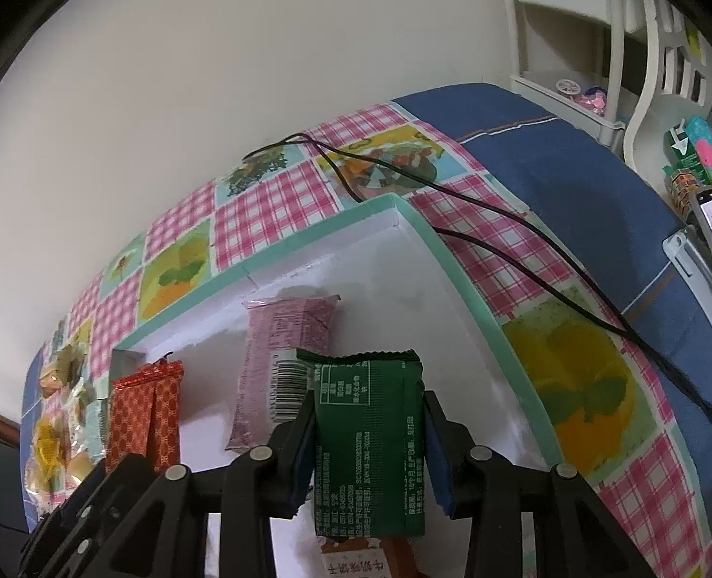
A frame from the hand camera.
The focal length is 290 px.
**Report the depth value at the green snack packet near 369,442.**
91 mm

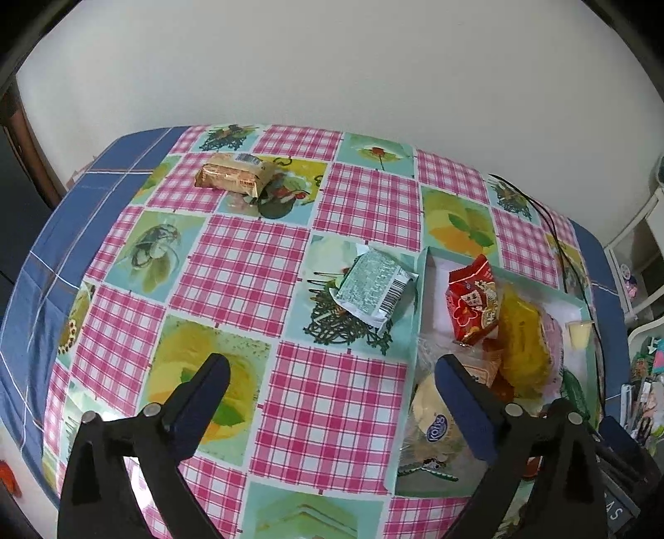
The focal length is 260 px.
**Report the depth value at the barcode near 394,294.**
215 mm

